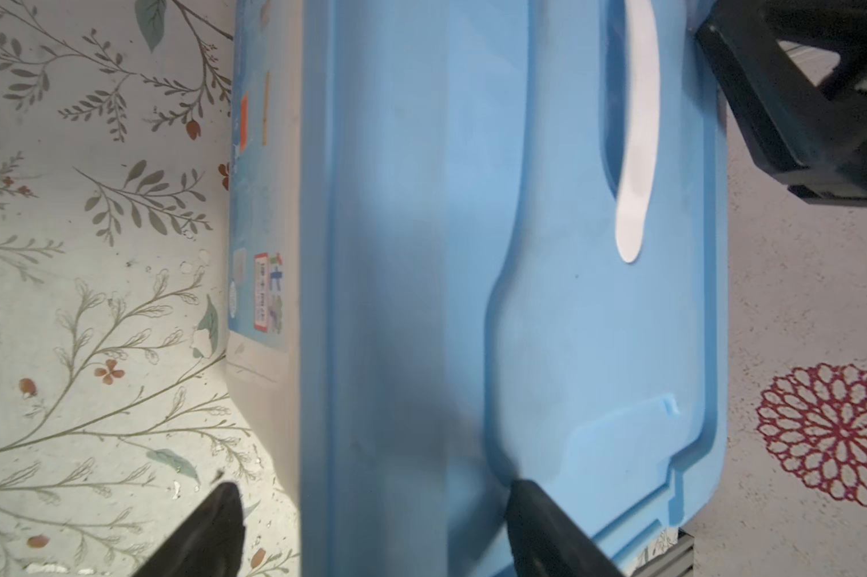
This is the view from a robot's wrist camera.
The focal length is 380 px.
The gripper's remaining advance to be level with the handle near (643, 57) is 83 millimeters.
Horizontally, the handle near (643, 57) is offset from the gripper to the right.
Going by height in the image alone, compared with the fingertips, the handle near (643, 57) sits higher.
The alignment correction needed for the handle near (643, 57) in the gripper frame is 89 millimeters right and 94 millimeters up.
